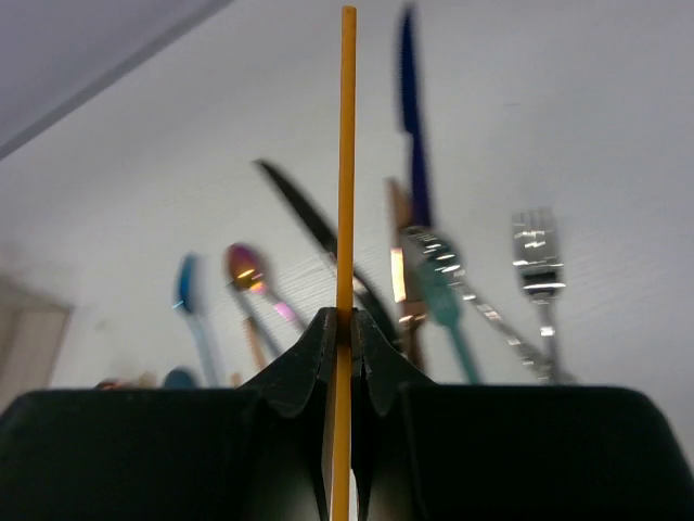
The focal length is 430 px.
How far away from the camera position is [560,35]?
315 mm

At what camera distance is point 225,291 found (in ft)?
1.27

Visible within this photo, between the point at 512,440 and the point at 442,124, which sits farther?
the point at 442,124

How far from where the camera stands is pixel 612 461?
0.03 metres

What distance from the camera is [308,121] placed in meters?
0.38

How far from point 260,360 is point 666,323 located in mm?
297

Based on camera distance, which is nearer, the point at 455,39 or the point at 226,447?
the point at 226,447

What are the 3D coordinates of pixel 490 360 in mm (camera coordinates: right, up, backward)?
(105, -72, -303)

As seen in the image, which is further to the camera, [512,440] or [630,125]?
[630,125]

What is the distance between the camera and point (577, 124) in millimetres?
303

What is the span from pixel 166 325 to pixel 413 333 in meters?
0.24

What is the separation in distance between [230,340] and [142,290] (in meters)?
0.12

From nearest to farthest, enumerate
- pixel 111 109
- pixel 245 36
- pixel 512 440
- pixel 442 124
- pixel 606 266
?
pixel 512 440 < pixel 606 266 < pixel 442 124 < pixel 245 36 < pixel 111 109

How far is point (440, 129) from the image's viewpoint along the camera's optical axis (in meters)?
0.34

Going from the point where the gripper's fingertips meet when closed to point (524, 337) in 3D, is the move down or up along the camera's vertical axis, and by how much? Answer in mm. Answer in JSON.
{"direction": "down", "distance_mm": 34}

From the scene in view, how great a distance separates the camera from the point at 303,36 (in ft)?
1.30

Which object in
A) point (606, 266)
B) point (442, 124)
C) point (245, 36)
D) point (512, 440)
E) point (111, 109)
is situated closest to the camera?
point (512, 440)

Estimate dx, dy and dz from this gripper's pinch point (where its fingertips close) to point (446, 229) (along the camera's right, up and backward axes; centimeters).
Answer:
(7.8, 4.3, -17.6)

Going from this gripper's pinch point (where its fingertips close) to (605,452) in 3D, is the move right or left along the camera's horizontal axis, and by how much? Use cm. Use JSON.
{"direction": "right", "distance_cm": 1.9}

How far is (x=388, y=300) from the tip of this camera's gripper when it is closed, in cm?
18.8

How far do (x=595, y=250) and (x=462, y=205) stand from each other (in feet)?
0.31

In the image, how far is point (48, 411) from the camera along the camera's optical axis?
0.109ft

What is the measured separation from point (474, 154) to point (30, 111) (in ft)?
1.71

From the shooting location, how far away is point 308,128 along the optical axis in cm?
38.0

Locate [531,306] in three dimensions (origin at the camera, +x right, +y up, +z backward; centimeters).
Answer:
(13.2, -3.3, -29.8)

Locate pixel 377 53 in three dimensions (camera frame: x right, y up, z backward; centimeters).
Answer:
(3.0, 17.7, -36.6)

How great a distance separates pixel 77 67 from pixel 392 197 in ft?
1.31
